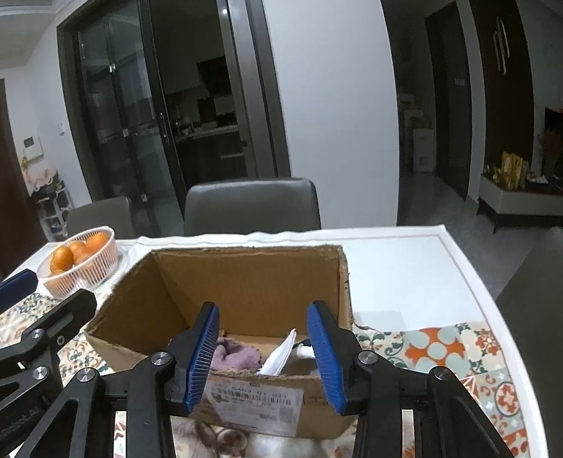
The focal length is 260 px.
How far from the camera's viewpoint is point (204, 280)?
11.95 inches

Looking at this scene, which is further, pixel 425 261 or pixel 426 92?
pixel 426 92

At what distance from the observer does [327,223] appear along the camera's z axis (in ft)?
4.900

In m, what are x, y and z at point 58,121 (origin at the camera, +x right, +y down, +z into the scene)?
(-1.726, -0.880, 1.376)

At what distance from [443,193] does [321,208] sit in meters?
1.939

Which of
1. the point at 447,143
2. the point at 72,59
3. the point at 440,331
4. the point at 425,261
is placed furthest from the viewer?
the point at 447,143

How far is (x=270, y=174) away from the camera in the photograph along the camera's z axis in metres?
1.529

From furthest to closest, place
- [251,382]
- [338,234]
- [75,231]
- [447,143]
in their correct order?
[447,143] → [75,231] → [338,234] → [251,382]

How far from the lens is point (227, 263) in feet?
0.933

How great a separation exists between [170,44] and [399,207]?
11.856 ft

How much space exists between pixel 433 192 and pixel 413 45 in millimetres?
2066

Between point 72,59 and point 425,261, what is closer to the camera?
point 425,261

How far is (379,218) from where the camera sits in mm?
1429

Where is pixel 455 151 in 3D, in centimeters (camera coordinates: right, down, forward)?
(199.7, -89.3, 242.8)

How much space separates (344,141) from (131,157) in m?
1.405

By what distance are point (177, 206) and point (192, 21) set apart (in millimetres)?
2855

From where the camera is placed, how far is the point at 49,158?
1.552 m

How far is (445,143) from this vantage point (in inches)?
104.43

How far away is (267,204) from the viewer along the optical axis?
0.641 metres

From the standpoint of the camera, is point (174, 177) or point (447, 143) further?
point (447, 143)

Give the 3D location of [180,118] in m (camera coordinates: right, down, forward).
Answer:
(-1.475, -1.664, 3.455)

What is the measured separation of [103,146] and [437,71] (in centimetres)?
358.7

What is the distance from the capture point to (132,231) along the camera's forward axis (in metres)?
0.734
